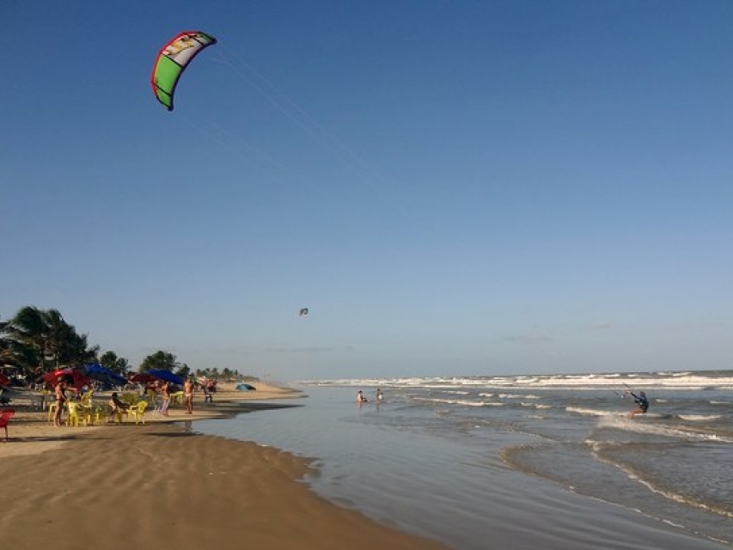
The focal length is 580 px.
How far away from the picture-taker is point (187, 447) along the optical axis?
514 inches

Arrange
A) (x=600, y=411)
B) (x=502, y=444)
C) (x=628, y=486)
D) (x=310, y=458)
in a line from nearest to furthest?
(x=628, y=486) < (x=310, y=458) < (x=502, y=444) < (x=600, y=411)

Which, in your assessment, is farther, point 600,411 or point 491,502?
point 600,411

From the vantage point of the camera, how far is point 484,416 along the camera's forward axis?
1071 inches

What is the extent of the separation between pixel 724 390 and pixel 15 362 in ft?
185

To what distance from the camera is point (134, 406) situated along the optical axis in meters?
19.8

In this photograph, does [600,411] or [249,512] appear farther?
[600,411]

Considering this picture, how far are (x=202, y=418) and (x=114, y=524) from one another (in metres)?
18.1

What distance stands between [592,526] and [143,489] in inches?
237

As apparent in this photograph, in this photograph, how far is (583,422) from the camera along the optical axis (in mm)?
24477

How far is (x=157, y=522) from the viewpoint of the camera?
6.27 meters

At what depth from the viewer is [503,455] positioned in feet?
45.6

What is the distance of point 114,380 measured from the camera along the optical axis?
2631cm

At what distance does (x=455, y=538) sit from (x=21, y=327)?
36831 millimetres

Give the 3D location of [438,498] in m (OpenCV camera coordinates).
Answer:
(1.09, 3.39, 8.72)

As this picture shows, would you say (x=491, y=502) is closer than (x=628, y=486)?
Yes

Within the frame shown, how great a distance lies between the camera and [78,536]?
18.3 feet

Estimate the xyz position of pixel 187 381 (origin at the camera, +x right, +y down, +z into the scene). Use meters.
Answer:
(-7.71, 4.58, 24.82)

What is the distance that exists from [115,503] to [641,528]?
6.63 metres

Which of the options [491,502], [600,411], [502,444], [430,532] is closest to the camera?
[430,532]

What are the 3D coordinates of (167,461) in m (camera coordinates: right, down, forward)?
(-3.67, 3.46, 10.64)

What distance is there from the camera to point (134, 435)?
15152mm

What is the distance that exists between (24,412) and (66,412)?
1.48 metres
